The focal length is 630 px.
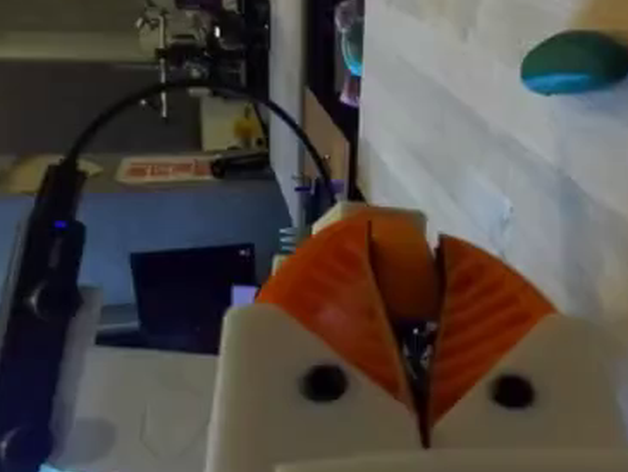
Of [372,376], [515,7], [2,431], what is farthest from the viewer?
[515,7]

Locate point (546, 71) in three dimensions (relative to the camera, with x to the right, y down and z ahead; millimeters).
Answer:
(127, -90, 328)

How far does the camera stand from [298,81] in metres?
2.189

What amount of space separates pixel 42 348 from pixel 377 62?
570mm

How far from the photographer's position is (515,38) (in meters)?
0.418

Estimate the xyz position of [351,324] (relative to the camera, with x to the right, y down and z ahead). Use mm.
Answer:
(10, 23, 166)

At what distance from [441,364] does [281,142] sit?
2553mm

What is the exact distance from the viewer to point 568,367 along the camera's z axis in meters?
0.148

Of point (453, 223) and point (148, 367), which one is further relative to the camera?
point (453, 223)

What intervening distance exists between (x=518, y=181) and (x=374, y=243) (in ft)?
0.892

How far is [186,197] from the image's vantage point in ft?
8.008

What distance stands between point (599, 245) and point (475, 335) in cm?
21.2

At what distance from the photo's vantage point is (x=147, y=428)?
0.300m

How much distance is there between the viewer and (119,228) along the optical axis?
242.3 cm

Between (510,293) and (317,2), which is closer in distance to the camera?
(510,293)

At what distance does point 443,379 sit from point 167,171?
2509 millimetres

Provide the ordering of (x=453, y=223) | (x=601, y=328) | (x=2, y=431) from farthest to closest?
(x=453, y=223) > (x=601, y=328) > (x=2, y=431)

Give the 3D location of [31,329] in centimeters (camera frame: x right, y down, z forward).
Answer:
(-12.1, 4.1, 29.9)

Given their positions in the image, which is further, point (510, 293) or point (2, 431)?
point (2, 431)

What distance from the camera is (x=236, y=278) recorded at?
1.845m

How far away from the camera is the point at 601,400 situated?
0.138m

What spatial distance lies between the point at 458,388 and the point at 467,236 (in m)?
0.388

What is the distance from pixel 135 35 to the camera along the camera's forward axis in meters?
4.647
